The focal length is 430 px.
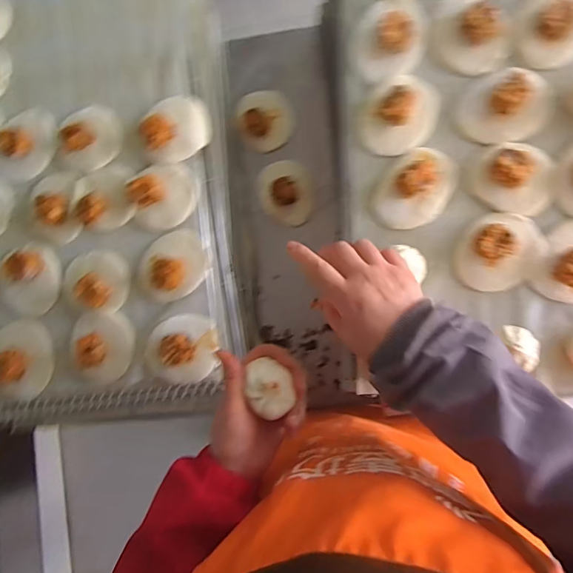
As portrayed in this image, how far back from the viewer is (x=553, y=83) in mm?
524

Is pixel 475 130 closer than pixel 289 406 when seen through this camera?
No

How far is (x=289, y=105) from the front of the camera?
685mm

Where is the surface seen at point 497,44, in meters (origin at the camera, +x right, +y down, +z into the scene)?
(0.259, -0.297, 0.525)

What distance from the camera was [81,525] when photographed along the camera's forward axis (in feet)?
5.196

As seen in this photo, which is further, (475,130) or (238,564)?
(475,130)

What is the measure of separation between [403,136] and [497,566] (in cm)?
44.8

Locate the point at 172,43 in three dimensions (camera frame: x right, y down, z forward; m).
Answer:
(-0.162, -0.347, 0.610)

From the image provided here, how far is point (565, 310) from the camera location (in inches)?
19.47

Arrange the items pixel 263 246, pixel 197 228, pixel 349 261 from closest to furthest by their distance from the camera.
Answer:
pixel 349 261
pixel 197 228
pixel 263 246

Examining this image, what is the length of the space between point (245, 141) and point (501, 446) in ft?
1.826

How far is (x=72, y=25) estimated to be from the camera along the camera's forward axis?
0.616 m

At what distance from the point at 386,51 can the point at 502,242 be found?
0.895 feet

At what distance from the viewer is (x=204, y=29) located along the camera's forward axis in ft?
2.069

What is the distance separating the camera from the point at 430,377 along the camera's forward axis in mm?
329

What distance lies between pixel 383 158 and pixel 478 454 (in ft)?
1.151

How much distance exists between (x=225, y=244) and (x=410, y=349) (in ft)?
1.140

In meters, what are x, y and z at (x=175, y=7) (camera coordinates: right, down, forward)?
(-0.158, -0.399, 0.610)

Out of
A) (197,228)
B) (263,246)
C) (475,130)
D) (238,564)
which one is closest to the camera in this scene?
(238,564)

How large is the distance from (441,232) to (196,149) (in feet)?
1.138

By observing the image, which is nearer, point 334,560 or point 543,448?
point 334,560

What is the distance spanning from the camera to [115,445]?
1.668m

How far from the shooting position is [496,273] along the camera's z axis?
50.4cm
